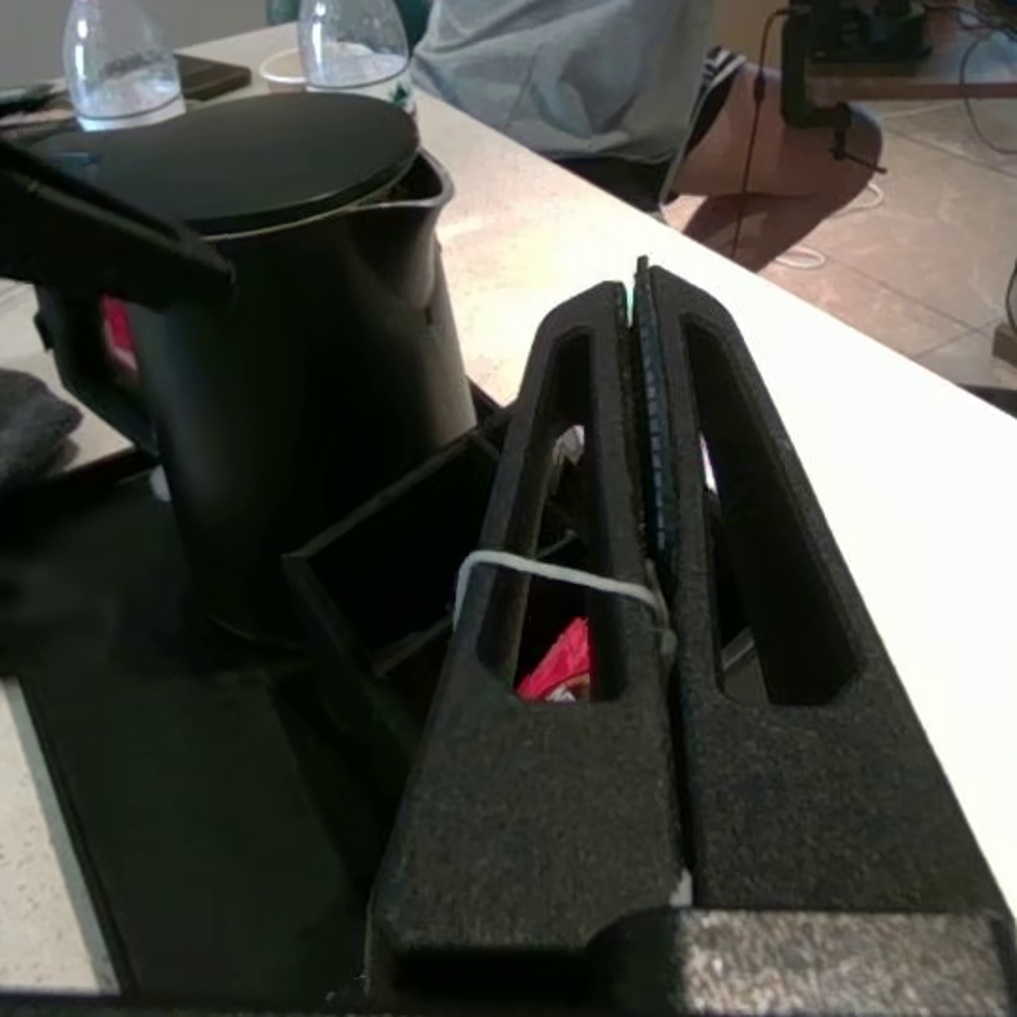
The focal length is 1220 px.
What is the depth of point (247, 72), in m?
1.162
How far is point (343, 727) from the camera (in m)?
0.438
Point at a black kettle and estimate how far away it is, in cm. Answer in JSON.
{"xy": [290, 390], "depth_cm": 42.6}
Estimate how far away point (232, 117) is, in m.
0.470
